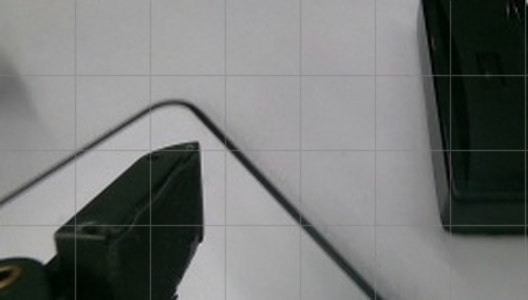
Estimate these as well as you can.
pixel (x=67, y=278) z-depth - 0.07m
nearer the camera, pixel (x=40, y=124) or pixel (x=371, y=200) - Pixel (x=371, y=200)
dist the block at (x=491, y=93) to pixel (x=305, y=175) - 0.09m
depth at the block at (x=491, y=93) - 0.17m
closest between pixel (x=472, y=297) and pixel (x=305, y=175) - Pixel (x=472, y=297)
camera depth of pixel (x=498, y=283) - 0.16m
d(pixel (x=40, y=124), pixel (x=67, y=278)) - 0.21m
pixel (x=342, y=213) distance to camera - 0.19m
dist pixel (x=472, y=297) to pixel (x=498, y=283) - 0.01m
